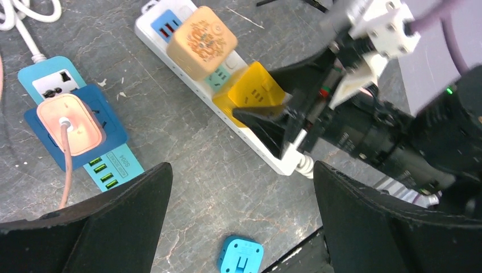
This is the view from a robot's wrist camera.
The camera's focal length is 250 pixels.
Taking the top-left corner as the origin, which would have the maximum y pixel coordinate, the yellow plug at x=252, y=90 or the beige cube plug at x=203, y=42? The yellow plug.
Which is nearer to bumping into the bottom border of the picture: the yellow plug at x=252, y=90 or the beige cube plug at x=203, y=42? The yellow plug.
